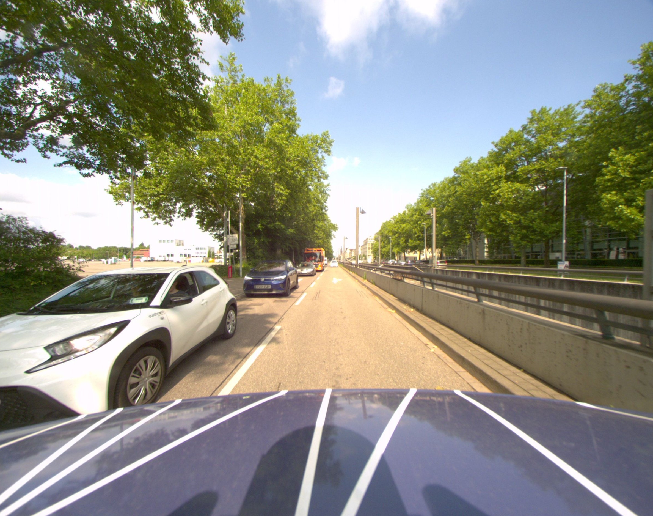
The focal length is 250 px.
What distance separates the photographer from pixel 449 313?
475 centimetres

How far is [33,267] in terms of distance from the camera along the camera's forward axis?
22.8ft

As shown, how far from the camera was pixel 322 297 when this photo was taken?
440 inches

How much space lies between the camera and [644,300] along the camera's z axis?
794 centimetres

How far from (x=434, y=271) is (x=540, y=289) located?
1292 cm

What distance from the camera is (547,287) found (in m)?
11.6

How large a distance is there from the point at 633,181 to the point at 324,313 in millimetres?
23328

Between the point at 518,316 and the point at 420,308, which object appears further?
the point at 420,308

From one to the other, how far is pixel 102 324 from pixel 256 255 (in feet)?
76.4

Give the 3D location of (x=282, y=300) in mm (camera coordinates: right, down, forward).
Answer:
(-1844, 1803, 10584)

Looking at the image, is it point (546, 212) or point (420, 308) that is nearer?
point (420, 308)

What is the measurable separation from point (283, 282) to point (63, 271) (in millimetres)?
6997

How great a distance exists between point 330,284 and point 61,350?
1499 cm

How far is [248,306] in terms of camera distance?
9.20 meters

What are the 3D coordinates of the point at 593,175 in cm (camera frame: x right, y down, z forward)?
(2532, -780, 2366)

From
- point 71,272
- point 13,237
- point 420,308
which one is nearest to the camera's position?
point 420,308

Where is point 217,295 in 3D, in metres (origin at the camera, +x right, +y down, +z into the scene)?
(-2.06, 0.71, 4.74)

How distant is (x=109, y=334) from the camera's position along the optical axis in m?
2.50

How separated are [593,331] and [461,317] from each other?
7.41 feet

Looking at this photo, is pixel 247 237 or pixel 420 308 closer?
pixel 420 308

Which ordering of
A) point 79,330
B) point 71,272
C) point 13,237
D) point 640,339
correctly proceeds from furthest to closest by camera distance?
point 71,272 > point 13,237 > point 79,330 > point 640,339

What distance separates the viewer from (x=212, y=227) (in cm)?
3127

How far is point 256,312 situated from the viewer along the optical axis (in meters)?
8.33
